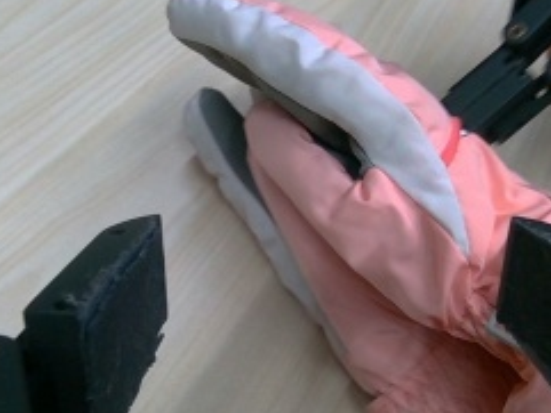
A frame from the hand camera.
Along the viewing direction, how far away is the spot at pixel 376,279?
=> Around 6.1 in.
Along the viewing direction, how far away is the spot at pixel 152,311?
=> Around 3.7 in.
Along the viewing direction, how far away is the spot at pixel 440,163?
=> Around 5.6 in.
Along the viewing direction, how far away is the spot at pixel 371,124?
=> Around 5.8 in.
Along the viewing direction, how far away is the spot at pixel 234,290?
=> Around 7.9 in.
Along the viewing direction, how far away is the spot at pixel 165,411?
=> Around 6.8 in.
